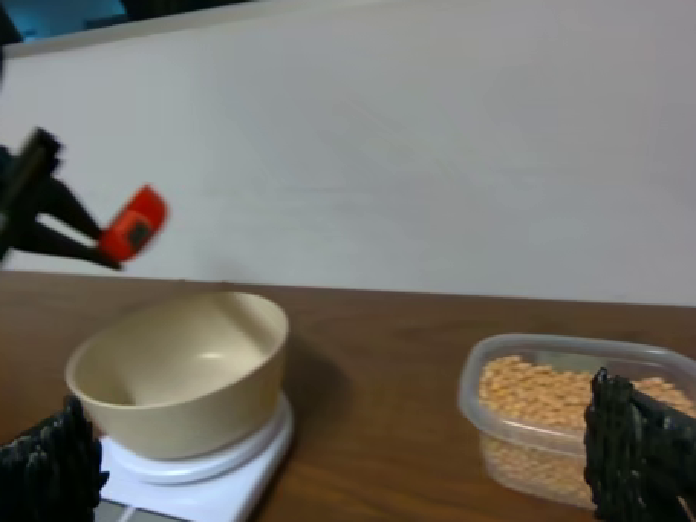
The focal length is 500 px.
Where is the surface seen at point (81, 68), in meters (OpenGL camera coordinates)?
(-0.367, 0.266, -0.665)

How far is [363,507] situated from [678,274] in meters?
0.429

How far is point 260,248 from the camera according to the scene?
2.265 feet

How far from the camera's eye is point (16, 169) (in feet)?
0.978

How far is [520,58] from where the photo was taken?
0.509 m

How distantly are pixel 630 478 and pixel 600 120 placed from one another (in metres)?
0.506

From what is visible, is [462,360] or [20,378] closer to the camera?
[462,360]

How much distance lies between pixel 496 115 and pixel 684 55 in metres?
0.171

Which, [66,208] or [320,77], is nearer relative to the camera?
[66,208]

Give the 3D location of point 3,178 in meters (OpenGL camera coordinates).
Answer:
(-0.213, 0.051, -0.297)

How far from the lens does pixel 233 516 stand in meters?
0.321

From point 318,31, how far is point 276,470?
0.456 meters

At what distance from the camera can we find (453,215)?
59.2cm

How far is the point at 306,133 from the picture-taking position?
1.987 ft

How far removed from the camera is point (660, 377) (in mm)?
362

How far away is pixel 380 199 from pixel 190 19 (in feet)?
1.058

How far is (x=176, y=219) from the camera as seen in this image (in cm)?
71.3

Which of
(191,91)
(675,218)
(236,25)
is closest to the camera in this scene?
(675,218)

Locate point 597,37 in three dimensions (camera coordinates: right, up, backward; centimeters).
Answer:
(23.9, 21.5, -48.4)

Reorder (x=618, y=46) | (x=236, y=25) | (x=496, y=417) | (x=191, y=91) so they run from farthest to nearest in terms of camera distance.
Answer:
(x=191, y=91), (x=236, y=25), (x=618, y=46), (x=496, y=417)

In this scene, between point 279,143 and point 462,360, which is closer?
point 462,360

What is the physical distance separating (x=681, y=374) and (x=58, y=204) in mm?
437

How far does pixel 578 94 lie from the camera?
0.507 metres
